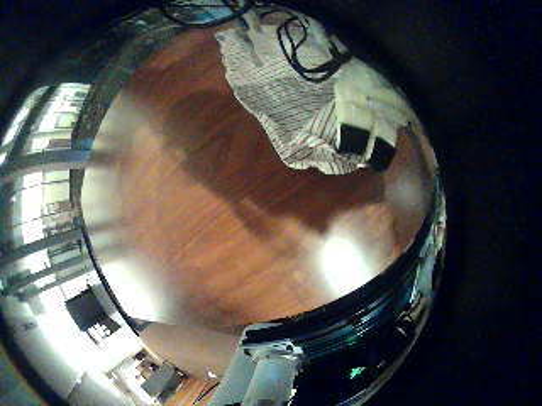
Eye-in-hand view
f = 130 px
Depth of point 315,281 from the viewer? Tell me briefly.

Point 315,281 appears at a camera distance of 4.0 inches.

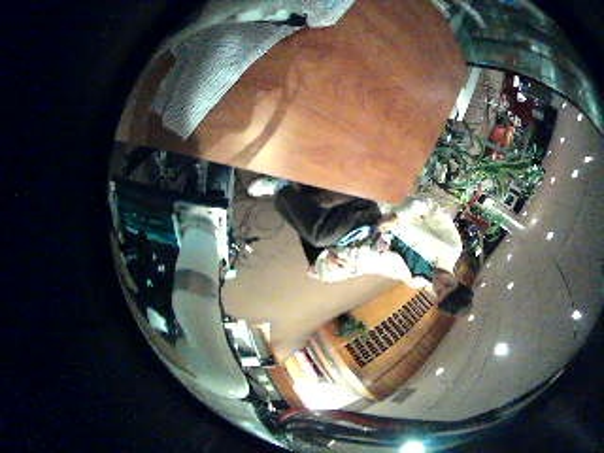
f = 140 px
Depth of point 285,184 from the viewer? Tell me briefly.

Point 285,184 appears at a camera distance of 32.9 inches.

